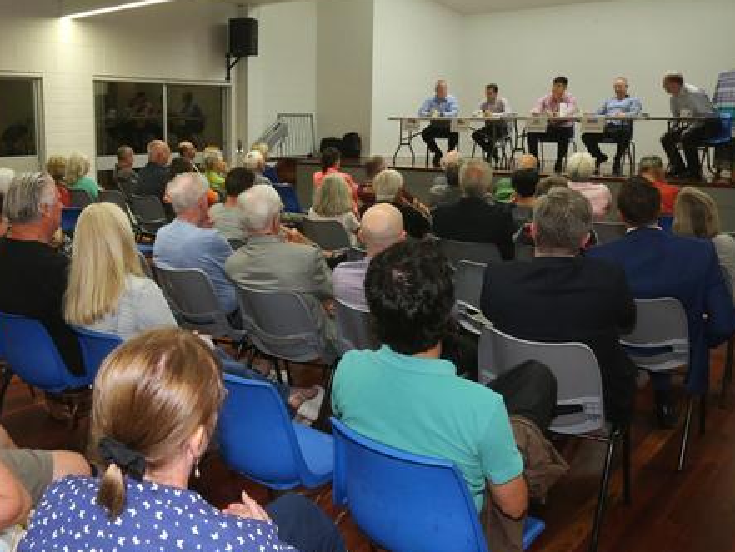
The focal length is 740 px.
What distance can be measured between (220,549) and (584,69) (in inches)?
566

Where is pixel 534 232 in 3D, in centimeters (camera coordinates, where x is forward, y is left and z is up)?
(273, -60, 16)

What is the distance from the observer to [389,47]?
43.6 feet

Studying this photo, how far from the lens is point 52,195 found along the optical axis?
9.81 feet

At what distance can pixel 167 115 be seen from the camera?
11431mm

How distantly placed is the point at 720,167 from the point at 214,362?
9.28m

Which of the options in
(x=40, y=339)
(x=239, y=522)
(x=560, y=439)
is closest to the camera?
(x=239, y=522)

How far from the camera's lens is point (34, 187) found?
9.62ft

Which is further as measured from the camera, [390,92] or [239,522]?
[390,92]

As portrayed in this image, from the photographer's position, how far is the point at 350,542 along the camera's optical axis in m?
2.70

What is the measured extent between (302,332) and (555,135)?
26.6 ft

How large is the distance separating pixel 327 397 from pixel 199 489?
0.94 m

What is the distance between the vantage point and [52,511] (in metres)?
1.15

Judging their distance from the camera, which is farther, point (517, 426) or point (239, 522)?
point (517, 426)

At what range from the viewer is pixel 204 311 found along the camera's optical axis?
12.2 feet

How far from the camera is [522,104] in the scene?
14979 millimetres

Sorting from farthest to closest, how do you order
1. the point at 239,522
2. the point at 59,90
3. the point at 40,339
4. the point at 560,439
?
the point at 59,90 → the point at 560,439 → the point at 40,339 → the point at 239,522

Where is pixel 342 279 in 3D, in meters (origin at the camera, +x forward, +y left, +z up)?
(3.30, 0.11, -0.01)

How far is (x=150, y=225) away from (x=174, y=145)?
498 centimetres

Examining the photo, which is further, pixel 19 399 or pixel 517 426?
pixel 19 399

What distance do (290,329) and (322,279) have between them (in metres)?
0.29

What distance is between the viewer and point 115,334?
8.98 ft

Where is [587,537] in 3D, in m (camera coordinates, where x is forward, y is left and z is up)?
(2.79, -0.80, -0.96)
